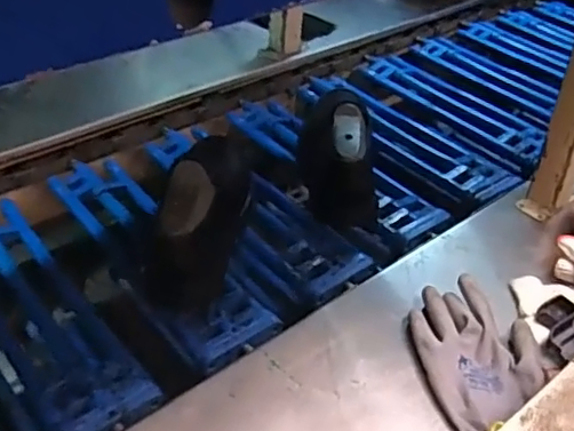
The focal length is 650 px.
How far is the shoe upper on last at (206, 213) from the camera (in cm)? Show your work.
Endpoints: (223, 135), (174, 312)
Actual span ≈ 21.6 cm
Span in the image = √((223 − 174)² + (312 − 135)²) = 184 px
Depth = focal length × actual span ÷ span in the image = 650 × 21.6 ÷ 184 = 76.3 cm
